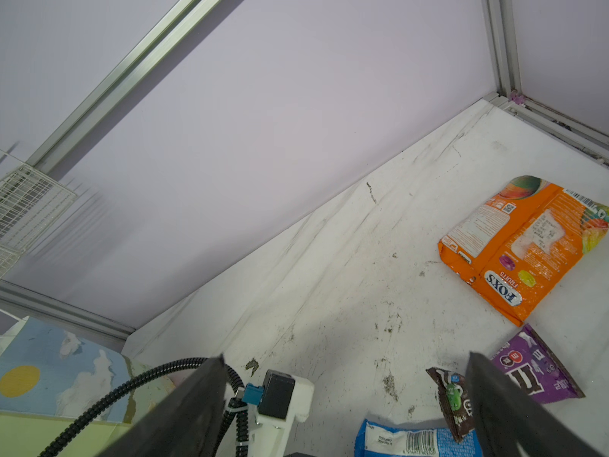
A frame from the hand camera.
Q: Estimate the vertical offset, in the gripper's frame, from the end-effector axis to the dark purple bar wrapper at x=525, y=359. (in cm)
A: Move the gripper 12.9 centimetres down.
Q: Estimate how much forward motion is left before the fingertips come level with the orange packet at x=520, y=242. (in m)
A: Approx. 0.182 metres.
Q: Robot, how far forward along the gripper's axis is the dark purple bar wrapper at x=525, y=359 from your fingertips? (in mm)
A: 96 millimetres along the approach axis.
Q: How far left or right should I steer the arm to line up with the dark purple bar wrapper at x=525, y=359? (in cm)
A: Best guess: 17.4 centimetres right.
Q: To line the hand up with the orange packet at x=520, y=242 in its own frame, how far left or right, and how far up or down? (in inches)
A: The gripper should go 8.0 inches right and 2.4 inches down.
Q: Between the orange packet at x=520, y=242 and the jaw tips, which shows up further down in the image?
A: In the image, the jaw tips appear further down.
